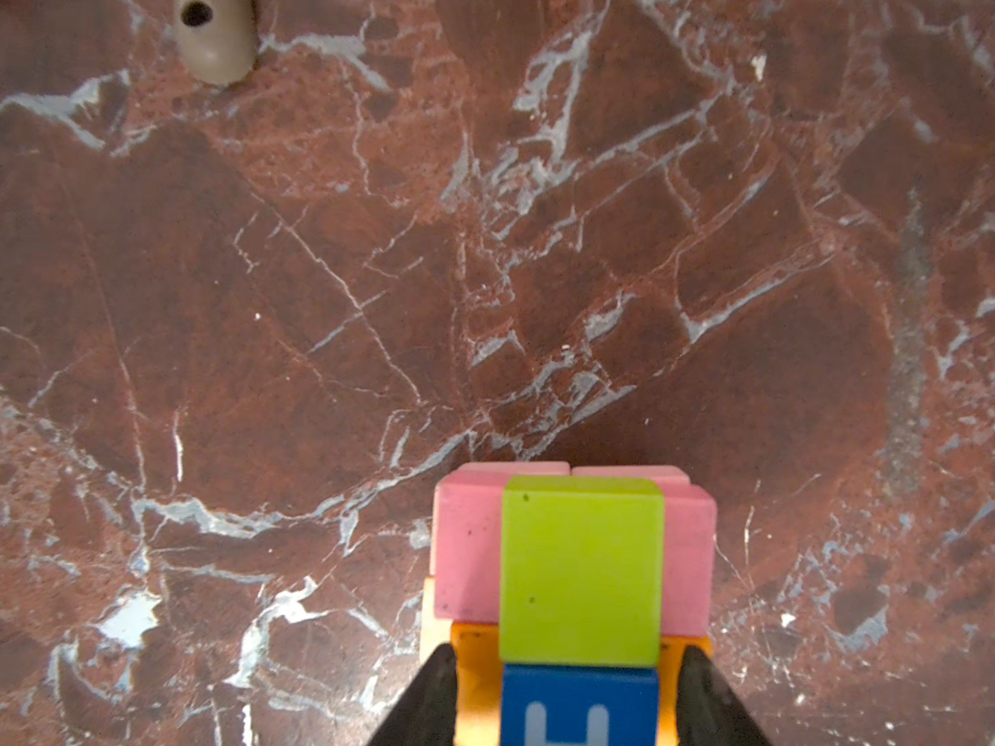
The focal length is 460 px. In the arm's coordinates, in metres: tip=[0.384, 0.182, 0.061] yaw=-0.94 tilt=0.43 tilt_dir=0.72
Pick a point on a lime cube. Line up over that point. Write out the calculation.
Lime cube: pixel (580, 570)
Going straight down, the gripper lands at: (557, 666)
Offset right in the image ≈ 0.005 m
Offset up in the image ≈ 0.022 m
Image right, in the arm's axes = (cos(yaw), sin(yaw)) = (cos(-0.94), sin(-0.94)) = (0.590, -0.808)
Image up, in the arm's axes = (-sin(yaw), cos(yaw)) = (0.808, 0.590)
Move = offset right × image right + offset up × image up = 0.005 × (0.590, -0.808) + 0.022 × (0.808, 0.590) = (0.021, 0.009) m
Goal = tip + move = (0.384, 0.182) + (0.021, 0.009) = (0.405, 0.191) m
Distance to move = √(0.021² + 0.009²) = 0.023 m
Lined up before the move (within 0.02 m)? 0.023 ≥ 0.02, so no
